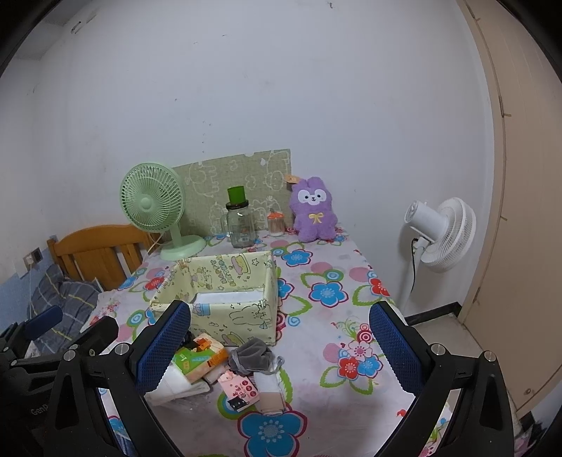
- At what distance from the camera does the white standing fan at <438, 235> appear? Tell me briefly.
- It's roughly 61 cm from the lens.
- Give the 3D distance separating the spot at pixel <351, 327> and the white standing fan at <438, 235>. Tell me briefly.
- It's about 54 cm.
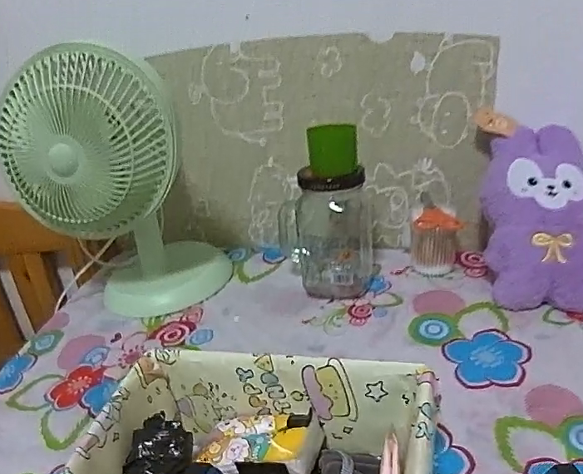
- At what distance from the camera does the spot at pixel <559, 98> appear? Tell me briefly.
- It's roughly 55 cm from the lens.
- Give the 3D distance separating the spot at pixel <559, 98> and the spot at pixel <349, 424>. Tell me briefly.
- It's about 47 cm.
